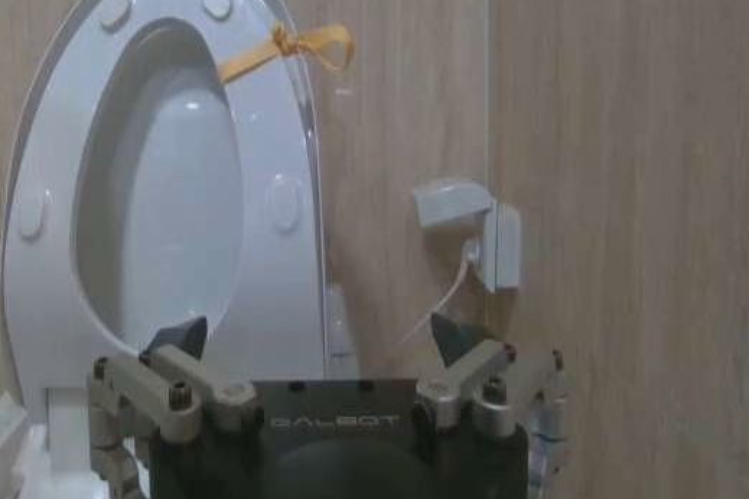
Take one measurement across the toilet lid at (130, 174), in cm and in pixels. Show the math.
True span ≈ 37.4 cm
Endpoints: (9, 182), (317, 164)
Apparent span = √((317 − 9)² + (182 − 164)²) = 309 px
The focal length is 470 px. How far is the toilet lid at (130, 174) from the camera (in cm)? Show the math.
Depth = focal length × true span ÷ apparent span = 470 × 37.4 ÷ 309 = 56.9 cm
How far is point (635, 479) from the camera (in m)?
0.41
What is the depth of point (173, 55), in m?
0.60
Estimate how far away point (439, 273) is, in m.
0.85
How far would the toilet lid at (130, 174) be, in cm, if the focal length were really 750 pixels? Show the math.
Depth = focal length × true span ÷ apparent span = 750 × 37.4 ÷ 309 = 90.8 cm
